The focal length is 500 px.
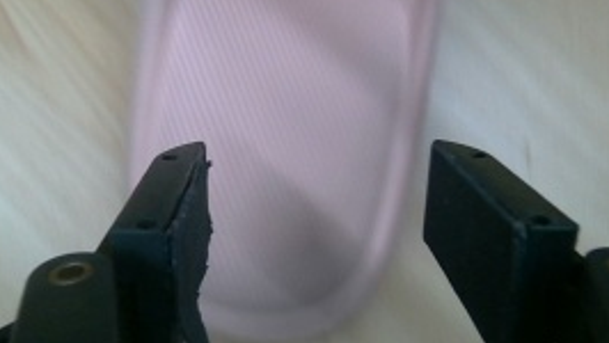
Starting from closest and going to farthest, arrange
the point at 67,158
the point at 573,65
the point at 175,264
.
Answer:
the point at 175,264 → the point at 67,158 → the point at 573,65

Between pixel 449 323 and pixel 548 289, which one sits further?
pixel 449 323

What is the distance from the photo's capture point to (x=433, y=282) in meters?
0.179

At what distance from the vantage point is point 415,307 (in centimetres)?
17.8

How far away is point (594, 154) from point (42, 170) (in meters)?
0.200

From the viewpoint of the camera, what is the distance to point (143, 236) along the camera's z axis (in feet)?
0.230

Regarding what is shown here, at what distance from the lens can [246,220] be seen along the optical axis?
0.173 metres

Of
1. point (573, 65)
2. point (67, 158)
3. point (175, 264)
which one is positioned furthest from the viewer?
point (573, 65)

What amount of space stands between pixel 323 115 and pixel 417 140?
1.40 inches

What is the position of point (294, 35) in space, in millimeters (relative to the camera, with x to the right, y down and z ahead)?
(-4, -50, 181)

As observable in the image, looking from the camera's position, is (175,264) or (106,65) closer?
(175,264)

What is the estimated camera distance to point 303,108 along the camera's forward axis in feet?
0.586

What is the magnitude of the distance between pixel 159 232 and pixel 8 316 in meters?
0.124

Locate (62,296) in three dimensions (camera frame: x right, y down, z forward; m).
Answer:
(-0.030, 0.016, 0.061)

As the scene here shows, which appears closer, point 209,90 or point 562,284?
point 562,284

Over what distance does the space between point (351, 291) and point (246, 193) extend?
50mm

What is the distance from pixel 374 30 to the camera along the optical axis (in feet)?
0.609

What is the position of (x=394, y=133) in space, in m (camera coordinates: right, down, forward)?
(0.033, -0.014, 0.183)

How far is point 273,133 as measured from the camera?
177 mm

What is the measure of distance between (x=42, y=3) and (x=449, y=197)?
6.23 inches

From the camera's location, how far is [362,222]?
178 mm

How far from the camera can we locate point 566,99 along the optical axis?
19.3 cm

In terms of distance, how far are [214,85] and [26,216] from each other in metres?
0.078
